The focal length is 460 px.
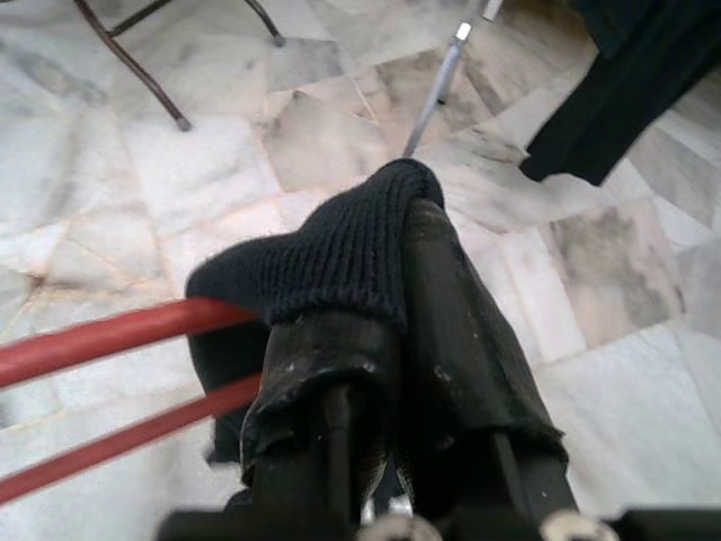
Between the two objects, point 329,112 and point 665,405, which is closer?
point 665,405

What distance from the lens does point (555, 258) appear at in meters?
0.995

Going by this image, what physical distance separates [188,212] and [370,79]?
0.581 meters

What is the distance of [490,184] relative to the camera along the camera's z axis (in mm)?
1064

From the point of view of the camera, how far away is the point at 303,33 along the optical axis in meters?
1.210

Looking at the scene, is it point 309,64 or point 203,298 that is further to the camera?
point 309,64

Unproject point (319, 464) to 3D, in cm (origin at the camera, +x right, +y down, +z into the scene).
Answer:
(-0.6, 2.9, 6.6)

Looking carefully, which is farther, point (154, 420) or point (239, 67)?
point (239, 67)

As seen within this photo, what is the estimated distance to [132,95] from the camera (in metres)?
1.020

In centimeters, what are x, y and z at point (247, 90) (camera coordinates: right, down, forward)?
(-27.0, -41.1, 107.7)

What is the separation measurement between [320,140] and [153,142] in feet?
1.173

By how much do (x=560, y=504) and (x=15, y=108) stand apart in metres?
1.220

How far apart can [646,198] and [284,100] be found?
36.16 inches

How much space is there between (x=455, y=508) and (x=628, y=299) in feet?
3.507

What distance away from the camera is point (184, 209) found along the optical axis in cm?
90.6

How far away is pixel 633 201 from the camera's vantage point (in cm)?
111.6

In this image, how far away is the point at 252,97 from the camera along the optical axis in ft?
3.510

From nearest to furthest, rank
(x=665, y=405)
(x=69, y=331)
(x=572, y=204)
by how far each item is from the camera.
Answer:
(x=69, y=331), (x=665, y=405), (x=572, y=204)

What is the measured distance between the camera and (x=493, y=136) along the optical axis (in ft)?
3.734

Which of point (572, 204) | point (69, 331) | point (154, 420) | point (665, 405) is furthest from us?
point (572, 204)

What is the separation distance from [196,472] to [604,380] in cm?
75.5

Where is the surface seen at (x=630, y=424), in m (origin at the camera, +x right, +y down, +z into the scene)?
(0.505, 0.301, 0.850)

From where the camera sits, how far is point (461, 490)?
0.225 feet
